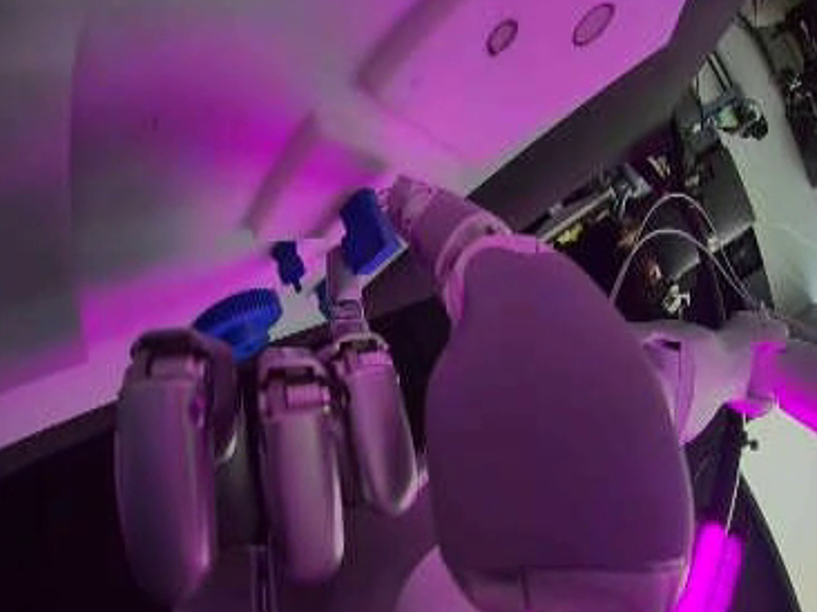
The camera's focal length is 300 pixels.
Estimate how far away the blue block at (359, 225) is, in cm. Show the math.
Physical size ~ 2.8 cm
Edge pixels: (347, 201), (379, 265)
Size in the image = sqrt((379 - 347)**2 + (265 - 201)**2) = 72 px
Distance = focal length * physical size / size in the image = 300 * 2.8 / 72 = 11.7 cm
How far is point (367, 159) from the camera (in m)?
0.11
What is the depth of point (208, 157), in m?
0.07
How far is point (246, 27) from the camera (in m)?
0.05
